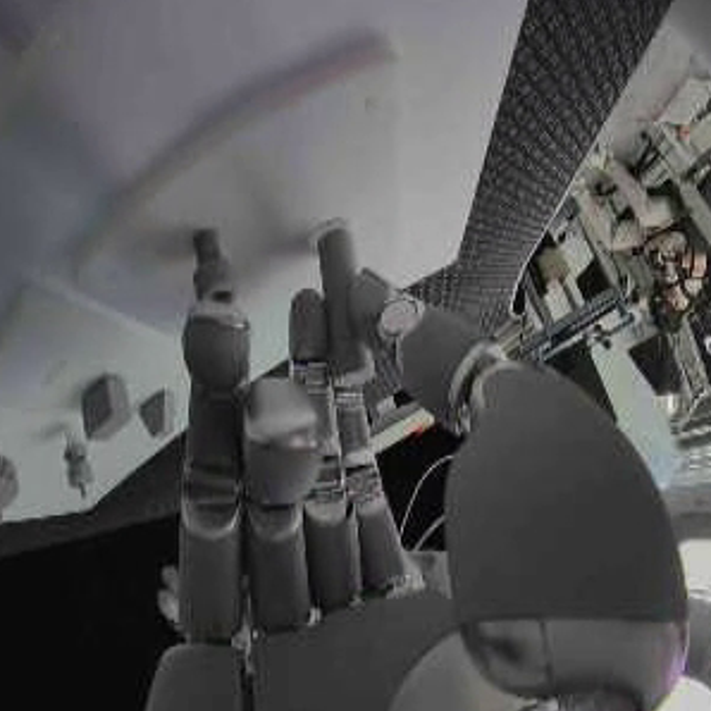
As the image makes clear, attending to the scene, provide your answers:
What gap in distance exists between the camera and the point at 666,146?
4.476 ft

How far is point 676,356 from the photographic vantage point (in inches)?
72.36

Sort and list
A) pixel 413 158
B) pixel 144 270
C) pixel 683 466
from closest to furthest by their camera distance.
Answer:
pixel 144 270 → pixel 413 158 → pixel 683 466

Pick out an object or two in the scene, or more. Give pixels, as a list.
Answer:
- task board (137, 101)

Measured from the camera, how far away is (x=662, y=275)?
1.700 meters

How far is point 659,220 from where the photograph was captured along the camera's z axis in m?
1.426

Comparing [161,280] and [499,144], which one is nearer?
[161,280]

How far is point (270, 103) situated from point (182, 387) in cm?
14.2

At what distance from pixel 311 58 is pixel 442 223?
4.78 inches

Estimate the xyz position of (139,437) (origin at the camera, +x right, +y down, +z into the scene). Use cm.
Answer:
(-15.7, 4.2, 20.3)

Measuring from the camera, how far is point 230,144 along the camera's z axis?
80mm

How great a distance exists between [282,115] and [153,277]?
0.206ft

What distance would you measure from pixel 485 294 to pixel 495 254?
0.094 metres

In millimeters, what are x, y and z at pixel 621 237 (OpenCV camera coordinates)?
(1775, -723, 1668)

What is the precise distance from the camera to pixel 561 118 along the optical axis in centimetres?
13.4

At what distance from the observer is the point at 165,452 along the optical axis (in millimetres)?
260

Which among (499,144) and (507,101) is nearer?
(507,101)

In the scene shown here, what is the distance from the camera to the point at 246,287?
0.453 ft
